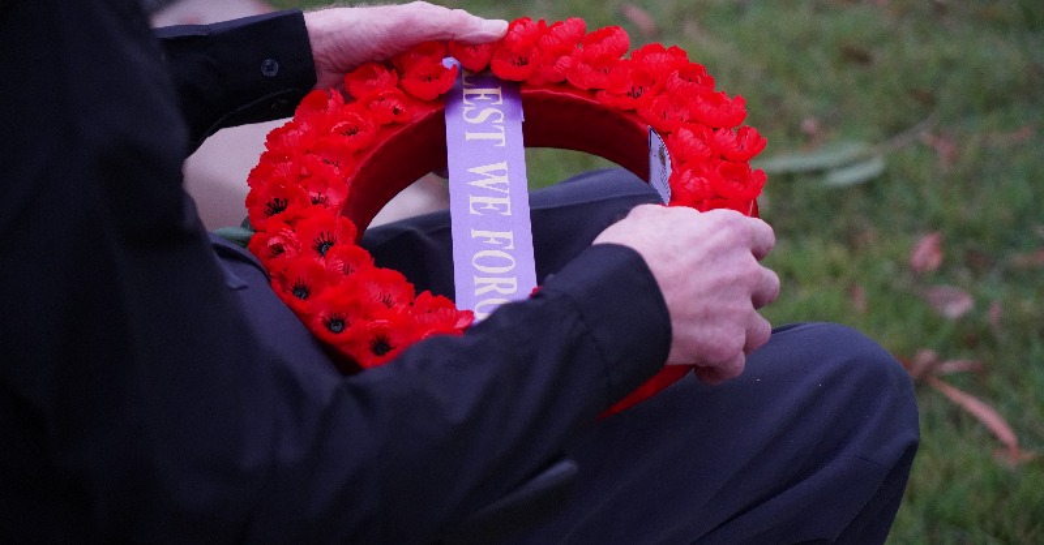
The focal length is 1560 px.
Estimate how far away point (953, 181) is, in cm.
170.2
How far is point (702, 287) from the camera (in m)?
0.89
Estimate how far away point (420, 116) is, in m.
1.07
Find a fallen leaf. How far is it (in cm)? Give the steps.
Pixel: (982, 416)
Edges: (928, 377), (1023, 454)
Span in pixels = sqrt((1023 - 928)^2 + (454 - 377)^2) = 122 px
True span: about 11.1 cm
Depth = focal length * true span / span in pixels = 1560 * 11.1 / 122 = 141.9 cm
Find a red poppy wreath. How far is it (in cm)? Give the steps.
Pixel: (411, 124)
Edges: (251, 241), (740, 97)
Span in pixels = sqrt((740 - 251)^2 + (241 - 97)^2) = 510 px
True span: about 34.1 cm
Depth = focal length * true span / span in pixels = 1560 * 34.1 / 510 = 104.3 cm
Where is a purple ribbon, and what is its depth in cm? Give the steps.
Pixel: (488, 194)
Edges: (480, 74), (493, 309)
Span in pixels = sqrt((493 - 480)^2 + (309 - 74)^2) = 235 px
True span: about 15.7 cm
Depth = focal length * true span / span in pixels = 1560 * 15.7 / 235 = 104.2 cm
